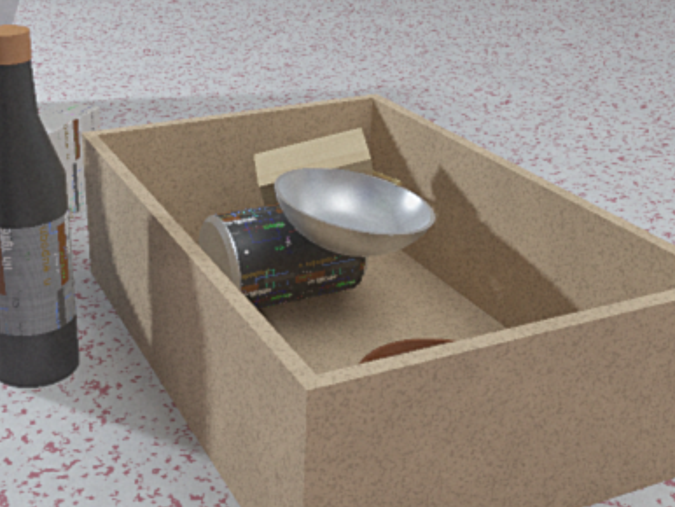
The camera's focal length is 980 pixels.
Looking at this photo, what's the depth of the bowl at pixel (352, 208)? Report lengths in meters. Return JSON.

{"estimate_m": 0.730}

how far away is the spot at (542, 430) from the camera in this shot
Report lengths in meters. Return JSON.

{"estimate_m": 0.520}

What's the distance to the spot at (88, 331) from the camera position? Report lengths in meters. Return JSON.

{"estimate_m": 0.699}

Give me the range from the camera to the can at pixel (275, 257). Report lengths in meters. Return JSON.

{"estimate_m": 0.696}

